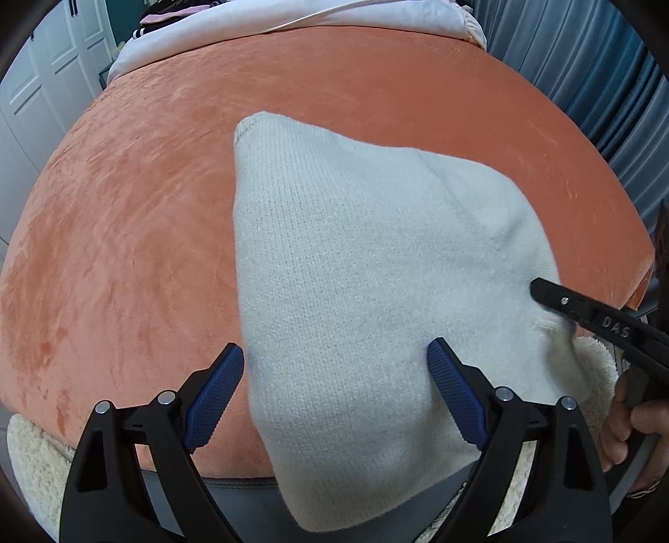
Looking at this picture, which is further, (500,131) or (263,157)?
(500,131)

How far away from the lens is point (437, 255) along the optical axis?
0.146m

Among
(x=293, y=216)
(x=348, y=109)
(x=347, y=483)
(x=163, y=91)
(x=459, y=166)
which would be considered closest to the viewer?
(x=347, y=483)

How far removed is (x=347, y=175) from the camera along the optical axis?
0.157 metres

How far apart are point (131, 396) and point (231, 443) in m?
0.097

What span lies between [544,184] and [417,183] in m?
0.314

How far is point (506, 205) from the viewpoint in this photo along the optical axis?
17.9cm

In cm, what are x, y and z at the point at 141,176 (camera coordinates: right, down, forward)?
(-24.9, -12.5, 24.9)

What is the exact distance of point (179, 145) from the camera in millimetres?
273

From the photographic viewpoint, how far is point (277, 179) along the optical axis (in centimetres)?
14.8

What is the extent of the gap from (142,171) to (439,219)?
0.353 meters

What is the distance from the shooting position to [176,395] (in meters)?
0.067

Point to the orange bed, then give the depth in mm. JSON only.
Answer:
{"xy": [126, 230], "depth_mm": 214}

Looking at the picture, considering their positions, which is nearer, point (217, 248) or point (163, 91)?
point (217, 248)

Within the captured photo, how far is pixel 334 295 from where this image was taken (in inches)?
4.88

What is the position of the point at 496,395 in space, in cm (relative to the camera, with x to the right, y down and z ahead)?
(5.3, 4.0, 6.5)

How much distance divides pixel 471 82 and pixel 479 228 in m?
0.588

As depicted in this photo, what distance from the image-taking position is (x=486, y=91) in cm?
43.4
